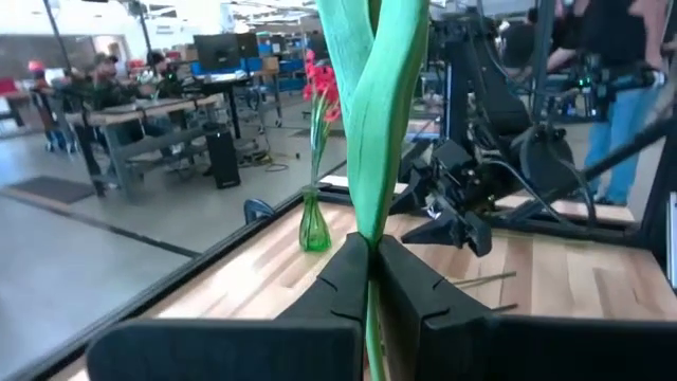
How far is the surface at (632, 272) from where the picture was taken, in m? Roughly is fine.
0.56 m.
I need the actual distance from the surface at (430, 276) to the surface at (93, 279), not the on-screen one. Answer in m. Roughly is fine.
2.79 m.
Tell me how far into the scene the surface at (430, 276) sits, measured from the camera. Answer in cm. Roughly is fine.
8 cm.
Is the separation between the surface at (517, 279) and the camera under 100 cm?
Yes.
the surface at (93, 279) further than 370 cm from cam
No.
